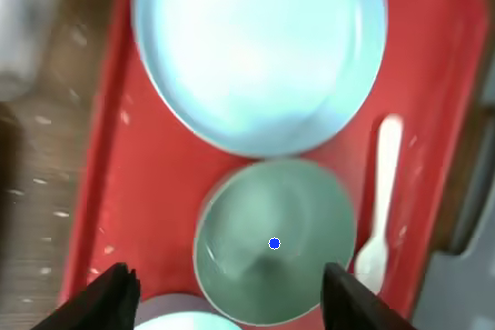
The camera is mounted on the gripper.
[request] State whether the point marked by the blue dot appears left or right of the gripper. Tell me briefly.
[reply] Right, I think.
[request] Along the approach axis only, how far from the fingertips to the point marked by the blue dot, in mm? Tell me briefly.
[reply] Estimated 159 mm.
